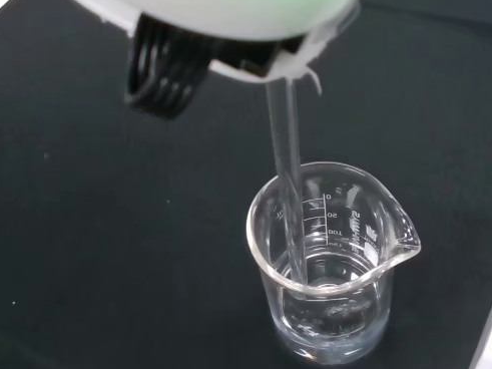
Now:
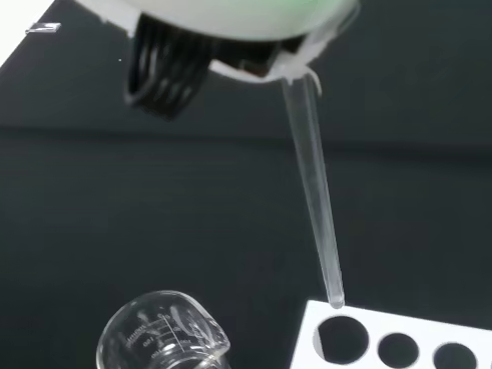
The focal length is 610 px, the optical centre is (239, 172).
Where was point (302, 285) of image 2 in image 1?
[477, 197]
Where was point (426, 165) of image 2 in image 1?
out of view
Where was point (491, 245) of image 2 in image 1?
out of view
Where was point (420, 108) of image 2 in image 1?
out of view
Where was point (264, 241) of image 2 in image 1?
[431, 136]
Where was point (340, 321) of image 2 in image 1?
out of view
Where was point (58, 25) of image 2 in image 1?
out of view
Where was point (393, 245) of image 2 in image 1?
out of view
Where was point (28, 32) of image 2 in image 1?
out of view
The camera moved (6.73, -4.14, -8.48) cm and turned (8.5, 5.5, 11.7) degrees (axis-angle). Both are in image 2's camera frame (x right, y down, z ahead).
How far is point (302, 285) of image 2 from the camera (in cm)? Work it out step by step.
In image 1: (477, 197)
Lens distortion: small
Corrected for the turn = (477, 197) rotated by (-8.5, -5.5, -11.7) degrees = (424, 244)
Shift in x = 424 - 302 = 122 px
Pixels from centre = 424 - 239 = 185 px
Depth = (focal length * move right - pixels from centre * move ahead) / shift = (610 * 6.73 - 185 * (-8.48)) / 122 = (4105.3 - (-1568.8)) / 122 = 5674.1 / 122 = 46.5 cm
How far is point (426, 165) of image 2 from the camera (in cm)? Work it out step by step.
In image 1: out of view, so can't triangulate
Depth ≈ 52.6 cm
